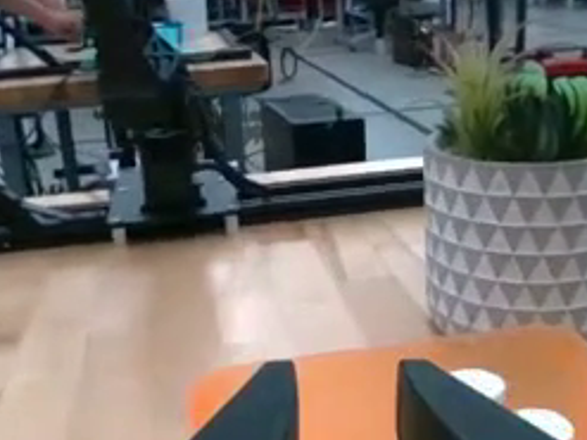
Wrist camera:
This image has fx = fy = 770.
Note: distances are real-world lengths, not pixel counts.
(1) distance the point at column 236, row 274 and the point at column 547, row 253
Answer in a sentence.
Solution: They're about 27.5 cm apart.
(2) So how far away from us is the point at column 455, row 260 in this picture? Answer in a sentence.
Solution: That's 48.4 cm.
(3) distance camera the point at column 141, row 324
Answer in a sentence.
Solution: It's 56.4 cm away.
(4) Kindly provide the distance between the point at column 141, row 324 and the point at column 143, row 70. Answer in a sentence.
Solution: I get 23.1 cm.
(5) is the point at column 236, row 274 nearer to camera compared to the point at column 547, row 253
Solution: No.
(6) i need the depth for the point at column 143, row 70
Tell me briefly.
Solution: Looks like 67.1 cm.
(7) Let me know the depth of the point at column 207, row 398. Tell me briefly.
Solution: Roughly 35.0 cm.
